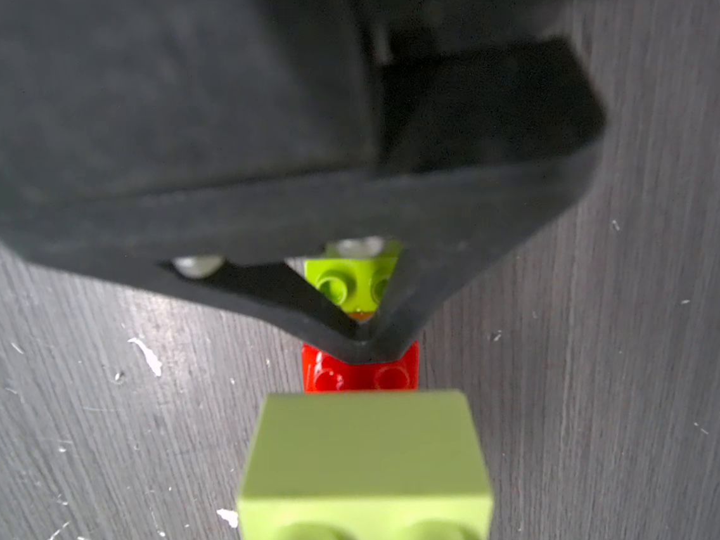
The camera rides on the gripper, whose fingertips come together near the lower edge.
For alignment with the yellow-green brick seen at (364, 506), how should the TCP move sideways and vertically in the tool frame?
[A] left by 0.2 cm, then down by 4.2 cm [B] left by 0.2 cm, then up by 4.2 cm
B
